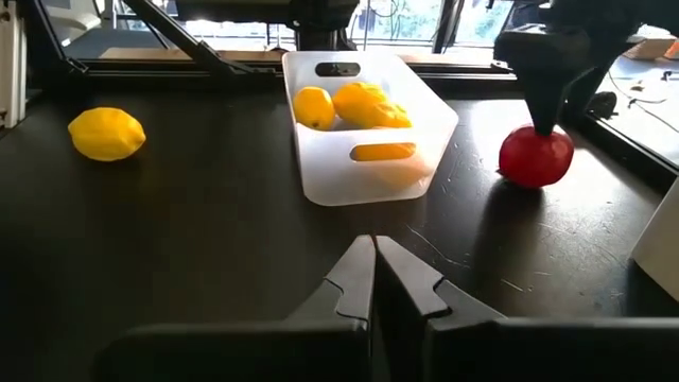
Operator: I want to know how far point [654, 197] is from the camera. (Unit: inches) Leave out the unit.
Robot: 14.5
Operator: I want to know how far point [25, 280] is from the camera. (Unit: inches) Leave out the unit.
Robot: 9.4
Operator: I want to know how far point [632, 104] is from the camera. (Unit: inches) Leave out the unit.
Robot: 106.6
